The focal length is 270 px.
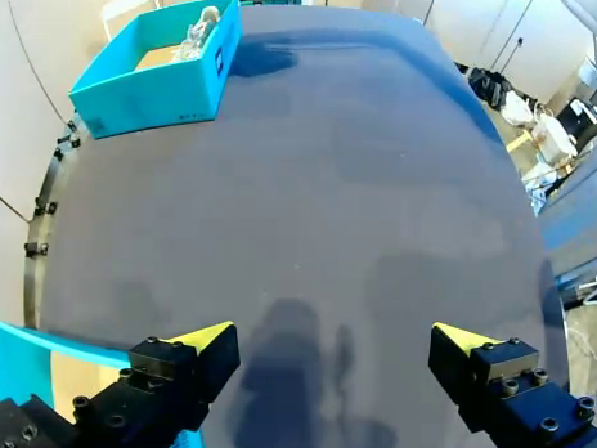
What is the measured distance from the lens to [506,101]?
5.410 feet

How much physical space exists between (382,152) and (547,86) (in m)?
2.895

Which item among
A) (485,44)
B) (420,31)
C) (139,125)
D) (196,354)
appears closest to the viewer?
(196,354)

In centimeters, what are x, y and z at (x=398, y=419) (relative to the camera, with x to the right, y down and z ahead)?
(12.0, 25.6, 27.0)

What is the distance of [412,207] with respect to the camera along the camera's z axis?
15.93 inches

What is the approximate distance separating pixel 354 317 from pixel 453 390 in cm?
26.6

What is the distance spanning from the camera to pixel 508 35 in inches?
53.75

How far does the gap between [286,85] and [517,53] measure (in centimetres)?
250.5

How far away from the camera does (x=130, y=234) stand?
373 mm

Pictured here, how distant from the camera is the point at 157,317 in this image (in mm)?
323

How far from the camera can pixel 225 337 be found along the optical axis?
4.01 inches

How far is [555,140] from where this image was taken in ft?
4.516

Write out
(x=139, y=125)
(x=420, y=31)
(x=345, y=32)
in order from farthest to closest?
(x=420, y=31), (x=345, y=32), (x=139, y=125)

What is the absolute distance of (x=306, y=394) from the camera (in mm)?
289

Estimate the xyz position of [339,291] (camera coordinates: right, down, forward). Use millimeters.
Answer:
(52, 89, 347)

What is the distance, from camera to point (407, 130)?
48.1 centimetres

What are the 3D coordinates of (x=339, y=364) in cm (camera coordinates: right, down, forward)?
(4.6, 17.6, 30.6)

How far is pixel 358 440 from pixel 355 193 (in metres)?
0.359

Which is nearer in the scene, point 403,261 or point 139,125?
point 403,261

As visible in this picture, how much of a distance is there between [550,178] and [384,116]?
1519mm

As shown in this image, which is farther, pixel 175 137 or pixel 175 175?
pixel 175 137

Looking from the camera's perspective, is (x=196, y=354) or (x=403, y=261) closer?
(x=196, y=354)

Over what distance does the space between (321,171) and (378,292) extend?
0.207 m
